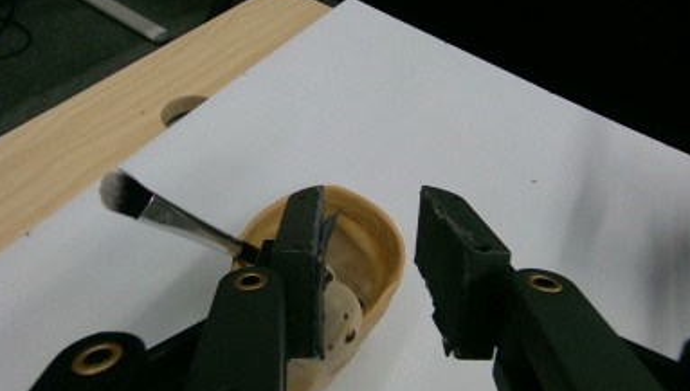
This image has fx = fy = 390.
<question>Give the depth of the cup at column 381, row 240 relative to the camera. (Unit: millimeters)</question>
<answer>188</answer>
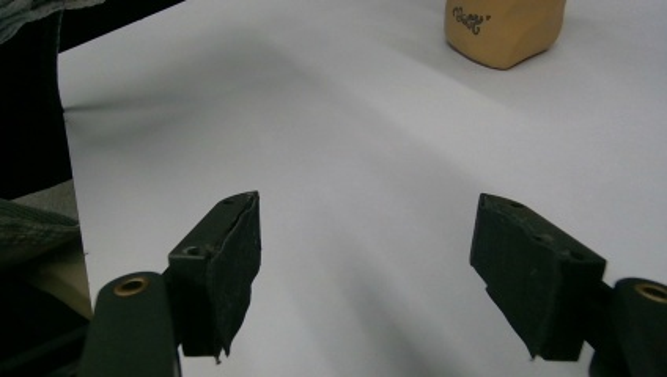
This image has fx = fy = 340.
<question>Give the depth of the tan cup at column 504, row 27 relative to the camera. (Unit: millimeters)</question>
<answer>230</answer>
